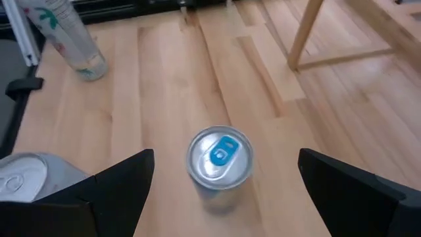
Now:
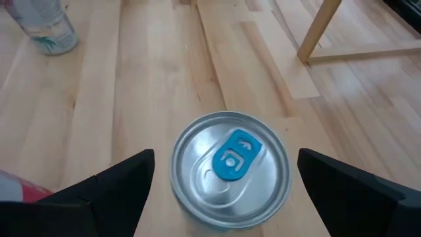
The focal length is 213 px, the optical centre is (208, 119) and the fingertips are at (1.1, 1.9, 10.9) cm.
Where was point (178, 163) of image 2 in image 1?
[190, 156]
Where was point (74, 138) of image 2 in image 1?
[114, 145]
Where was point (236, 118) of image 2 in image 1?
[224, 129]
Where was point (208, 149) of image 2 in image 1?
[207, 148]
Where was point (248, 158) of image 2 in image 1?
[230, 153]
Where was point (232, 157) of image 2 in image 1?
[221, 152]
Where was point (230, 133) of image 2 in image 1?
[220, 138]
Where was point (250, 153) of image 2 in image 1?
[231, 149]
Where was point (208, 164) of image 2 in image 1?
[207, 156]
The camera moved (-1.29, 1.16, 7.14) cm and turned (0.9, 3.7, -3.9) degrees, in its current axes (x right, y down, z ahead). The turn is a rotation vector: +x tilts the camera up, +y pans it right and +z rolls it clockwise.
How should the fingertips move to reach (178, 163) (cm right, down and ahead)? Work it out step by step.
In image 1: (190, 156)
Lens distortion: small
Corrected for the turn = (190, 156) rotated by (-0.9, -3.7, 3.9) degrees = (173, 158)
Disparity in x = 173 - 178 = -5 px, too small to triangulate
Depth ≈ 9.0 cm
Right of the camera = (x - centre x) × depth / focal length = (178 - 208) × 9.0 / 213 = -1.3 cm
Down from the camera = (y - centre y) × depth / focal length = (163 - 119) × 9.0 / 213 = 1.9 cm
Offset = (right, down, depth) - fingertips = (-1.3, 1.9, 9.0) - (1.1, 1.9, 10.9) = (-2.4, 0.0, -1.9) cm
Between the fingers? maybe
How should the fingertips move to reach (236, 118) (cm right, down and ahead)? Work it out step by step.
In image 1: (224, 129)
Lens distortion: small
Corrected for the turn = (224, 129) rotated by (-0.9, -3.7, 3.9) degrees = (209, 133)
Disparity in x = 209 - 236 = -27 px
Pixels from centre = 209 - 208 = 1 px
Depth = (focal length × move right - pixels from centre × move ahead) / disparity = (213 × (-1.29) - 1 × 7.14) / (-27) = (-274.77 - 7.14) / (-27) = -281.91 / (-27) = 10.4 cm
Right of the camera = (x - centre x) × depth / focal length = (236 - 208) × 10.4 / 213 = 1.4 cm
Down from the camera = (y - centre y) × depth / focal length = (118 - 119) × 10.4 / 213 = 0.0 cm
Offset = (right, down, depth) - fingertips = (1.4, 0.0, 10.4) - (1.1, 1.9, 10.9) = (0.3, -1.9, -0.5) cm
Between the fingers? no
